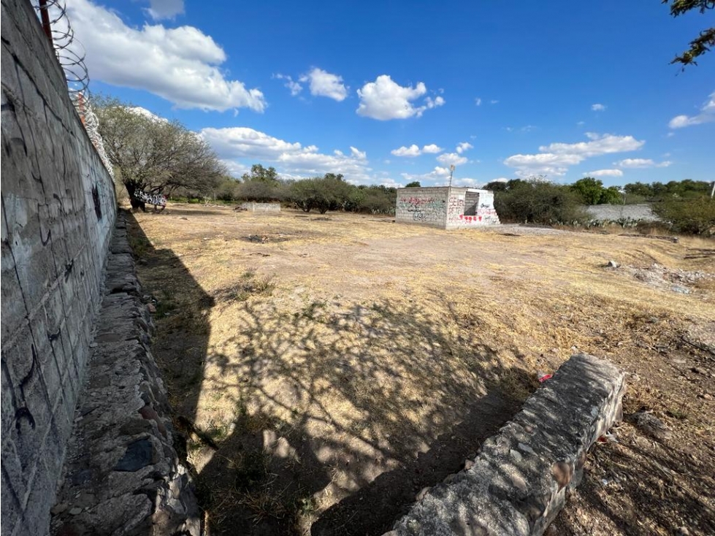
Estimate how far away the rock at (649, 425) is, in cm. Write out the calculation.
Edge pixels: (633, 414), (670, 437)
Actual span ≈ 39.5 cm
Span in pixels = √((670 − 633)² + (437 − 414)²) = 44 px
Focal length ≈ 300 px
Distance from the camera = focal length × actual span / span in pixels = 300 × 39.5 / 44 = 269.3 cm
